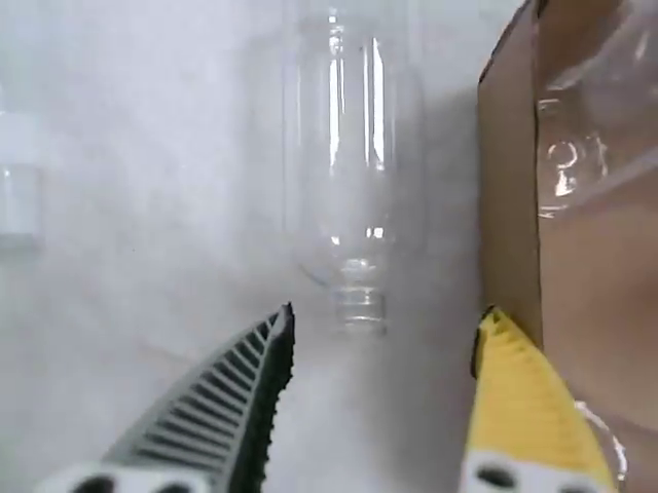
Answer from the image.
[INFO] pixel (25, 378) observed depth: 15.8cm.
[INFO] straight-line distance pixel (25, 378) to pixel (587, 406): 18.9cm.
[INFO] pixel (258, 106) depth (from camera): 16.8cm.
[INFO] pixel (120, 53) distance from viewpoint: 17.2cm.
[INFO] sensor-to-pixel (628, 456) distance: 15.2cm.
